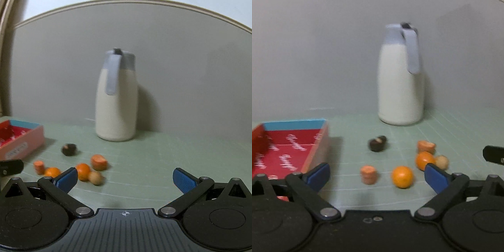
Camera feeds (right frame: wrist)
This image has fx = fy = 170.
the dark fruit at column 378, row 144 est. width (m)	0.04
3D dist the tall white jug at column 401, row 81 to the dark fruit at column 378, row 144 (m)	0.17
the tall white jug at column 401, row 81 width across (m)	0.12
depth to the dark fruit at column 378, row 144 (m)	0.31
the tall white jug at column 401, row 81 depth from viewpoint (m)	0.39
